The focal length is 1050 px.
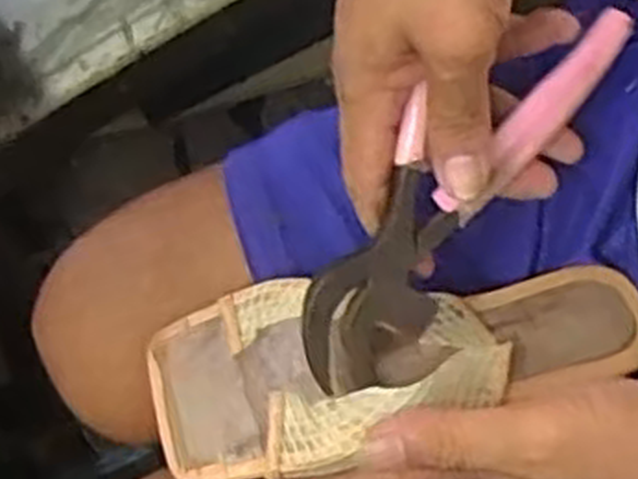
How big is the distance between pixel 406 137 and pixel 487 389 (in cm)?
11.1

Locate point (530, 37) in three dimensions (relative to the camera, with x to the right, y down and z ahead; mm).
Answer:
(88, -84, 431)

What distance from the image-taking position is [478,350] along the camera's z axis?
44.1 cm

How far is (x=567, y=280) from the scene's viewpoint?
0.476 metres

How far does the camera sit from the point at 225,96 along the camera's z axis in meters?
0.888

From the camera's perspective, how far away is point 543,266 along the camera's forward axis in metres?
0.480

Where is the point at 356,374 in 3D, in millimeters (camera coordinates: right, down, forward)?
(15, 53, 430)

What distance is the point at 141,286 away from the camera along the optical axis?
48.9 cm

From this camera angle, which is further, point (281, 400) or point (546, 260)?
point (546, 260)

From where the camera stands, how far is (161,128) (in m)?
0.885

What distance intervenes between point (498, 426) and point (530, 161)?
0.112 meters

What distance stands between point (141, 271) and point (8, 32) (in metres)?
0.189

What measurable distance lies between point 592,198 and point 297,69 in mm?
473

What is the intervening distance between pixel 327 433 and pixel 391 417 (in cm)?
2.7

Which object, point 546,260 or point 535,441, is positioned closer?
point 535,441

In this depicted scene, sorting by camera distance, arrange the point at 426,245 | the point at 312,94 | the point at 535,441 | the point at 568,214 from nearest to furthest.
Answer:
the point at 535,441 < the point at 426,245 < the point at 568,214 < the point at 312,94

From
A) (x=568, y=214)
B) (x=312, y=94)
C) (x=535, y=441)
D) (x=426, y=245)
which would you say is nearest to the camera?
(x=535, y=441)

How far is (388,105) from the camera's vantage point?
408 mm

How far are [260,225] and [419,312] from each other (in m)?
0.089

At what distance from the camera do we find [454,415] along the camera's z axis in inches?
15.84

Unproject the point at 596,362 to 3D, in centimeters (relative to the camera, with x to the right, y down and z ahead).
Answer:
(11.9, 5.2, 45.9)

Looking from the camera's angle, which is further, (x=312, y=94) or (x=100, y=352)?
(x=312, y=94)

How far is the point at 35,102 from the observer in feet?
1.922
